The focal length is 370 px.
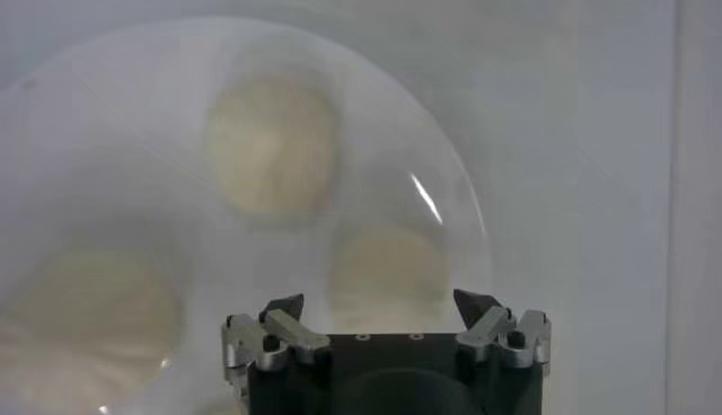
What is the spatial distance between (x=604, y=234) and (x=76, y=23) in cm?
40.2

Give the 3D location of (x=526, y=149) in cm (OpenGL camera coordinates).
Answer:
(12.9, 5.1, -29.3)

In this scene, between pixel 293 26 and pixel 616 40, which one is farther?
pixel 616 40

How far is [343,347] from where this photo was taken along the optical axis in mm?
154

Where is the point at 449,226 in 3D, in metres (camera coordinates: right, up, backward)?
(0.059, -0.008, -0.258)

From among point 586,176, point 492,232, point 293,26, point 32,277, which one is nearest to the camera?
point 32,277

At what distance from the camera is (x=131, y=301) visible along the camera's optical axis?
8.13 inches

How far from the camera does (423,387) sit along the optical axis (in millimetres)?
130

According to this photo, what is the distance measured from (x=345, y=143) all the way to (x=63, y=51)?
0.166 meters

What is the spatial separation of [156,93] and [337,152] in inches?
4.31

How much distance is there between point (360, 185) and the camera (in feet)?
0.814

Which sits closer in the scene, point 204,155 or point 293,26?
point 204,155

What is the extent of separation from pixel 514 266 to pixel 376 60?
0.609 ft

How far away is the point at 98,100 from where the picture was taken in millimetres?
196

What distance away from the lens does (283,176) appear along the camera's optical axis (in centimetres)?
23.4

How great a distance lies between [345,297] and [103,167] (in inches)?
6.29

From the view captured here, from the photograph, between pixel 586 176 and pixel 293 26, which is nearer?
pixel 293 26

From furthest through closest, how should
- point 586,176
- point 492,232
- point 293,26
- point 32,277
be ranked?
point 586,176 → point 492,232 → point 293,26 → point 32,277

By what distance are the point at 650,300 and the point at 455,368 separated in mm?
291

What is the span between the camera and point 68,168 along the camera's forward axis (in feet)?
0.641

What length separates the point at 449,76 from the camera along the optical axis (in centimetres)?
27.5

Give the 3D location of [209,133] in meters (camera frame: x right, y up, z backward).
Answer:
(-0.092, 0.048, -0.220)

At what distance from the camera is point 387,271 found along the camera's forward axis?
253 millimetres
